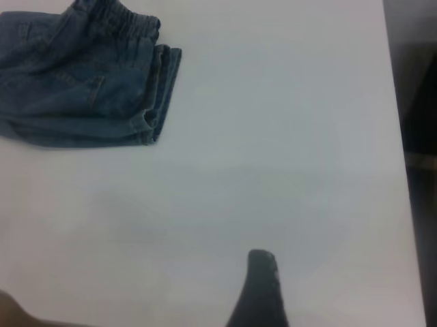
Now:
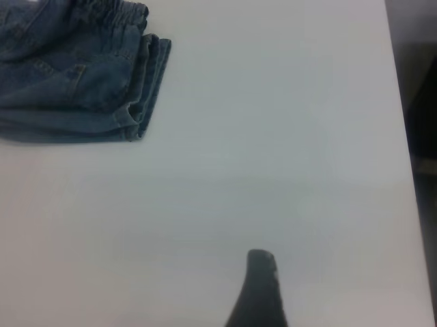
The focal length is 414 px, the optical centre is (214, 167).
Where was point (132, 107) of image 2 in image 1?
[147, 114]
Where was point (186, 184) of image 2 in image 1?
[197, 184]
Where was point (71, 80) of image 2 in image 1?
[91, 90]
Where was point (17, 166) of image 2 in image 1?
[44, 169]
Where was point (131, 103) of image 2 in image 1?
[146, 111]
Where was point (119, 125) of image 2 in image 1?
[135, 131]
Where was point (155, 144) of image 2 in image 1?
[168, 148]
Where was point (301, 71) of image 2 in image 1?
[303, 77]
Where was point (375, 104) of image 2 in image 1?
[372, 107]
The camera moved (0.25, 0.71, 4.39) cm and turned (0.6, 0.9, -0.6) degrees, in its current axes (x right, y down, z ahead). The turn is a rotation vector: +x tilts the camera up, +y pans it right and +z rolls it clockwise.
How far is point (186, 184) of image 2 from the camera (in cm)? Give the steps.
Same point in image 1: (197, 184)
Lens distortion: small
Without the rotation = (197, 184) rotated by (-0.6, -0.9, 0.6) degrees = (190, 188)
Disparity in x = 190 - 186 = 4 px, too small to triangulate
Depth by eye ≈ 46.4 cm
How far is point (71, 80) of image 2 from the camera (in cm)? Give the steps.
Same point in image 1: (91, 90)
Lens distortion: small
Without the rotation = (91, 90) rotated by (-0.6, -0.9, 0.6) degrees = (85, 93)
Disparity in x = 85 - 71 = 14 px
Pixels from centre = 85 - 214 = -129 px
Depth = (focal length × move right - pixels from centre × move ahead) / disparity = (414 × 0.25 - (-129) × 4.39) / 14 = (103.5 - (-566.31)) / 14 = 669.81 / 14 = 47.8 cm
